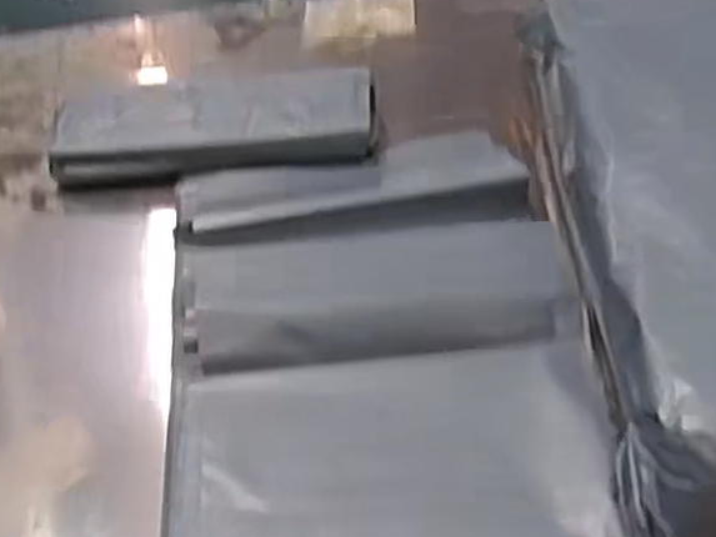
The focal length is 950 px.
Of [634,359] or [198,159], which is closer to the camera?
[634,359]

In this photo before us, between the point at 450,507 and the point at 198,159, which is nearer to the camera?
the point at 450,507

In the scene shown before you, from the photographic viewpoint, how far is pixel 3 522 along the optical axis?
2.412 feet

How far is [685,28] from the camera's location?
997 millimetres

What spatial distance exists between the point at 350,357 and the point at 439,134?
0.341 metres

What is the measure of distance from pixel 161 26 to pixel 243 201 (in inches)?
17.23

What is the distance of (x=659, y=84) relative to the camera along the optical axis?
3.052 ft

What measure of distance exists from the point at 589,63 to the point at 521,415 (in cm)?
38.7

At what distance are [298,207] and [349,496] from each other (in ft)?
1.139

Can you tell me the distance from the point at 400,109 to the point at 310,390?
42.2 centimetres

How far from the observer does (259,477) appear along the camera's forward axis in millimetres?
743

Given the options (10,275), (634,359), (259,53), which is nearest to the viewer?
(634,359)

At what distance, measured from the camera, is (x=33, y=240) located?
98.2cm

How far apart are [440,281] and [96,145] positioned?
0.426 metres

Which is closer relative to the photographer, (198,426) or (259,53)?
(198,426)

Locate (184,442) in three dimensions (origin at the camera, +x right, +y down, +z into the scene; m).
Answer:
(-0.144, 0.144, 0.767)

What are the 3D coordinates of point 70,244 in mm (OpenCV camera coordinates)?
(-298, -25, 963)

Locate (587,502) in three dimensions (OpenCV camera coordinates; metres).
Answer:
(0.170, 0.175, 0.711)

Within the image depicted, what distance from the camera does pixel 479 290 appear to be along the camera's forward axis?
2.810ft

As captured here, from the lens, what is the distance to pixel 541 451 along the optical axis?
738 millimetres

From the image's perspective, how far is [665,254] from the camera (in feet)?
2.496

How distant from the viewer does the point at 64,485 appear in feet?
2.460

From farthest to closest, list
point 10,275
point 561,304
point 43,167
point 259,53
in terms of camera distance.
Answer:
point 259,53, point 43,167, point 10,275, point 561,304
